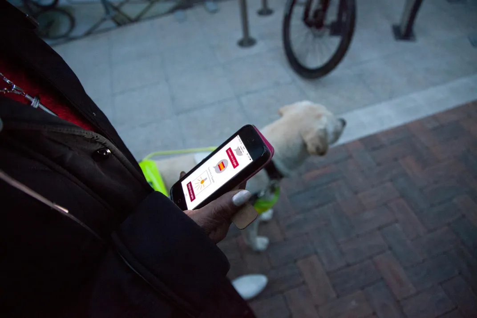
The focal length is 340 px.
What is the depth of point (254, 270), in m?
1.449
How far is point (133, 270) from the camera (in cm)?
62.5
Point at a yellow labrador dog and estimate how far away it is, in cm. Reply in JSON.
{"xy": [289, 153], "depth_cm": 127.4}
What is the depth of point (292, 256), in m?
1.470
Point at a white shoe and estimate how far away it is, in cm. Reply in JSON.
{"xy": [250, 285], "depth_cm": 136.9}
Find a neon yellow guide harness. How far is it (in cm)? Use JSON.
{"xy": [162, 189], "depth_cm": 108.3}
